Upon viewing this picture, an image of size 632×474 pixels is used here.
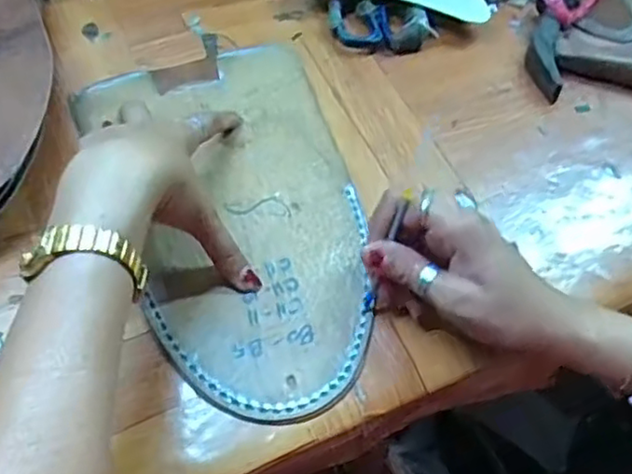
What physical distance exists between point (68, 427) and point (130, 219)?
3.82 inches

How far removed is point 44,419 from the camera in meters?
0.25

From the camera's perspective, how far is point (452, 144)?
49.5 centimetres

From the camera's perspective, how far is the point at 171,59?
53.0cm

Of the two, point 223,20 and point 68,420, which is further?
point 223,20

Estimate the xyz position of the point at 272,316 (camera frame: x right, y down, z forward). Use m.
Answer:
(-0.026, 0.049, 0.400)

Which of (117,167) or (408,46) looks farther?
(408,46)

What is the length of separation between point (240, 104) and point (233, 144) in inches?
1.53

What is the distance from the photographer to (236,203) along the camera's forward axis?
0.45 meters

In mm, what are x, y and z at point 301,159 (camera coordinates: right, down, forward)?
(-10, -56, 470)

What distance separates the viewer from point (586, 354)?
1.158ft

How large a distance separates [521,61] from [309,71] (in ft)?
0.59

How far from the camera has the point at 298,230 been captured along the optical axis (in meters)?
0.43

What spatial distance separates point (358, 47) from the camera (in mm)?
551

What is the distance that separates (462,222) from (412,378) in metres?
0.10

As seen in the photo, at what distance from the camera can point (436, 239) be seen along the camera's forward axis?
366 mm

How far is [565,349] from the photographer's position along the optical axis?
357 mm

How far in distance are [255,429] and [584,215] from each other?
0.897ft

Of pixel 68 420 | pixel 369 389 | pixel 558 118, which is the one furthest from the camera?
pixel 558 118

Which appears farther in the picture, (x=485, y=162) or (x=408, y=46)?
(x=408, y=46)

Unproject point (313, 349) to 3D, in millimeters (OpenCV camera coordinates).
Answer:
(-1, 67, 389)

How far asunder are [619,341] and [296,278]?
0.19m

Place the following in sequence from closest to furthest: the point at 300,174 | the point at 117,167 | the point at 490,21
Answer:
1. the point at 117,167
2. the point at 300,174
3. the point at 490,21
